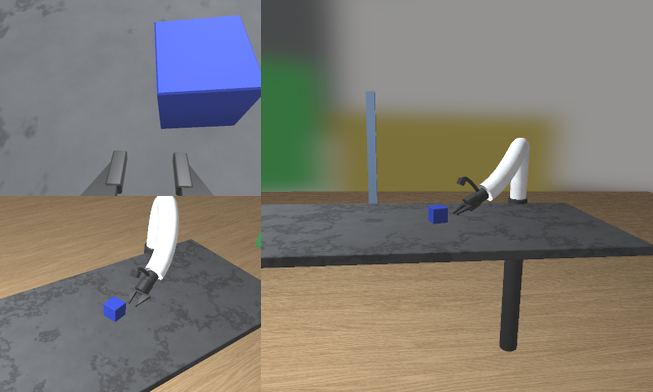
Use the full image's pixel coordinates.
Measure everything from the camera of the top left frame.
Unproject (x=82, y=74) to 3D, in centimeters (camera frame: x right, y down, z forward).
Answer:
(-4.4, -2.2, 17.5)

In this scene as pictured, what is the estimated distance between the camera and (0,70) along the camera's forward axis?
0.642 feet

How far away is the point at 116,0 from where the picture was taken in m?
0.22

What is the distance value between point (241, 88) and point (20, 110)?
0.17m

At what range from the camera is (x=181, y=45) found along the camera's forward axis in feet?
0.33

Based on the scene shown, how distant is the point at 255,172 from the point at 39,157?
0.15 m

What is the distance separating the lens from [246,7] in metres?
0.18

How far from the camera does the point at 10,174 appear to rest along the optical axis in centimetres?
14.2

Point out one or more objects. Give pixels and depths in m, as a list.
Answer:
- cube (205, 72): 0.089 m

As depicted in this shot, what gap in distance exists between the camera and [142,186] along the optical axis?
11.9cm

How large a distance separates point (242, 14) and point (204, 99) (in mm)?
144

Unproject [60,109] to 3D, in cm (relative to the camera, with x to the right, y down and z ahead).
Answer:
(-5.8, 1.0, 16.0)

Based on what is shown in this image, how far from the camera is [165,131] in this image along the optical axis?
0.439 feet

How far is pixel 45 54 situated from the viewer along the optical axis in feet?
0.65

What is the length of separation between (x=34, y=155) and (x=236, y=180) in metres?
0.14
